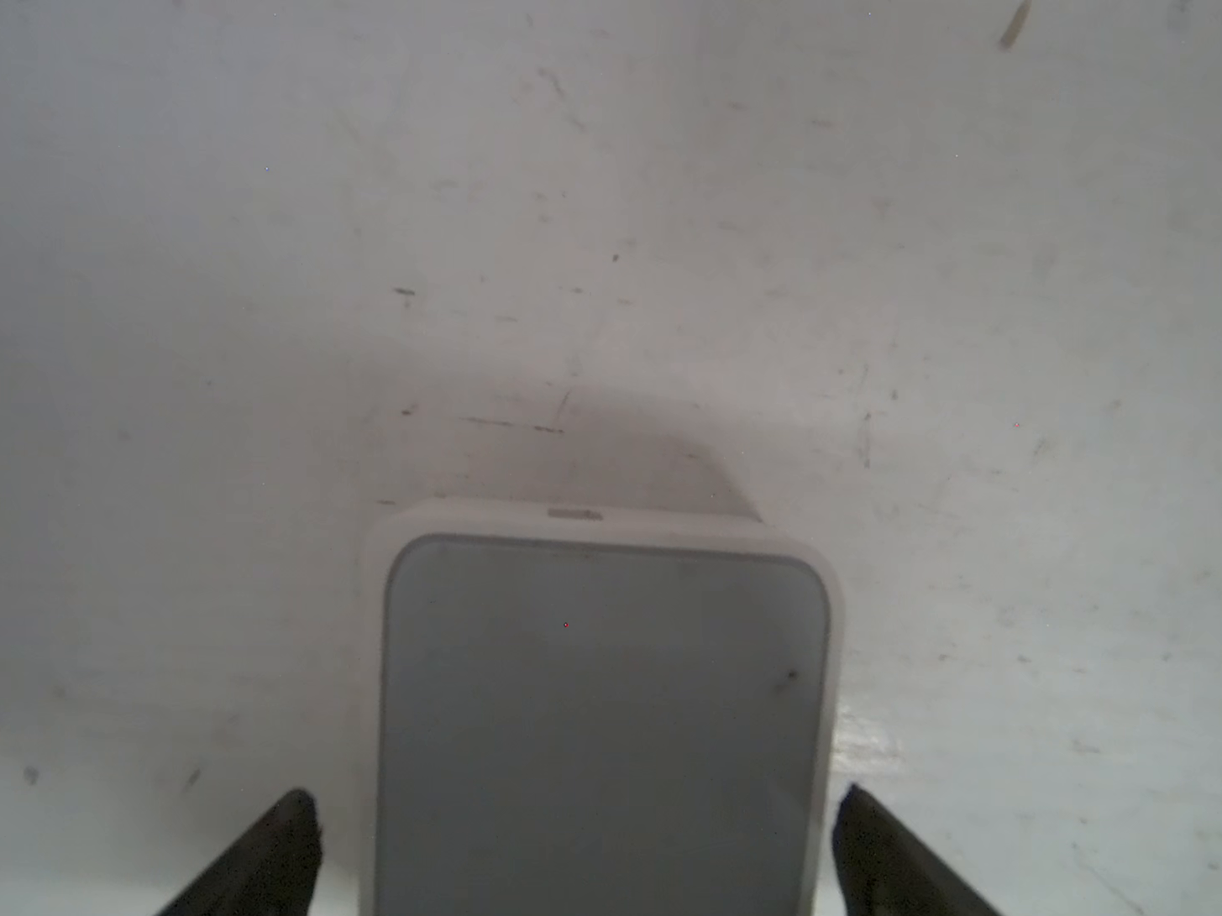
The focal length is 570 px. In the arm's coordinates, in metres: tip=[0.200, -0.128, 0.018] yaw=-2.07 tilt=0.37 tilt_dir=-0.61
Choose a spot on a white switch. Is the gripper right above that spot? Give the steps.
White switch: at (599, 767)
Going straight down, the gripper lands at: (567, 819)
Offset right in the picture ≈ 0.004 m
Offset up in the picture ≈ 0.013 m
Picture right, in the arm's axes = (cos(yaw), sin(yaw)) = (cos(-2.07), sin(-2.07)) = (-0.479, -0.878)
Picture up, in the arm's axes = (-sin(yaw), cos(yaw)) = (0.878, -0.479)
Move = offset right * picture right + offset up * picture up = 0.004 * (-0.479, -0.878) + 0.013 * (0.878, -0.479) = (0.009, -0.010) m
New position = tip + move = (0.200, -0.128) + (0.009, -0.010) = (0.209, -0.138) m
Distance to move = sqrt(0.009^2 + (-0.010)^2) = 0.013 m
Lined up (within 0.02 m)? 0.013 < 0.02, so yes
